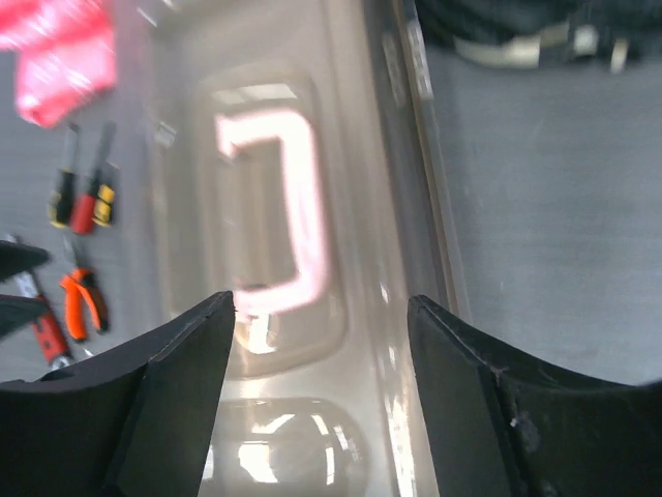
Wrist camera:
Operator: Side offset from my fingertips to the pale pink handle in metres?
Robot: That's 0.022 metres left.
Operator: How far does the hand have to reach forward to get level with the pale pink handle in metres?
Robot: 0.126 metres from the fingertips.
